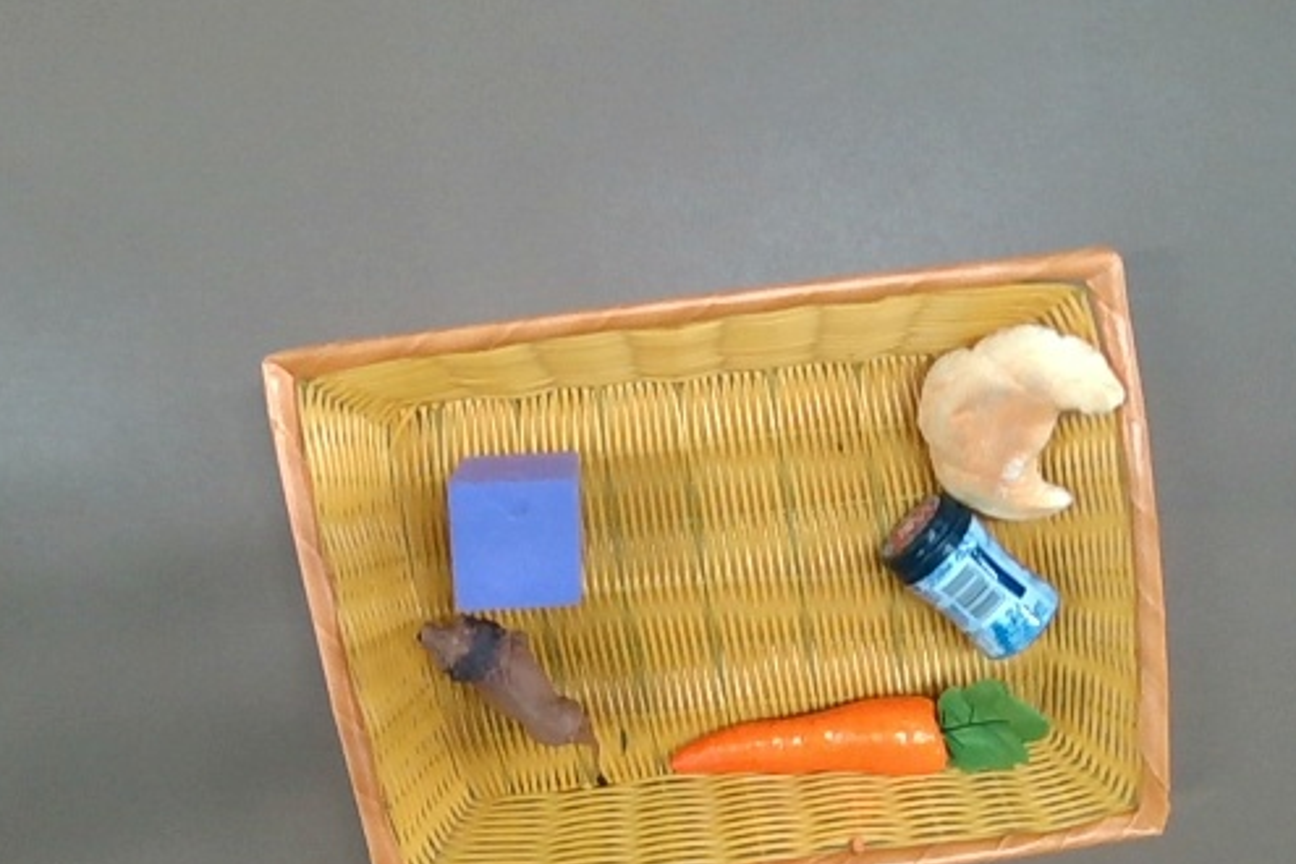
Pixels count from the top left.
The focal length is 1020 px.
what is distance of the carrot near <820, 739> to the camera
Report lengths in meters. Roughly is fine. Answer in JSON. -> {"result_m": 0.53}
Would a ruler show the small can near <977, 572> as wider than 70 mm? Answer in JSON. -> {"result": false}
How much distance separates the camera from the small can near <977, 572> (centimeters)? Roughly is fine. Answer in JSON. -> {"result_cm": 49}
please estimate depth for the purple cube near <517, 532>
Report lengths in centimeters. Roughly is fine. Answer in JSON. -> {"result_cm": 47}
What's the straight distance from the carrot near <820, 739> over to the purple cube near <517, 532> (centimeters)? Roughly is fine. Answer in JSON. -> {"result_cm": 19}
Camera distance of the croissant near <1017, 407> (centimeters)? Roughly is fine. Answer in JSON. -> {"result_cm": 46}
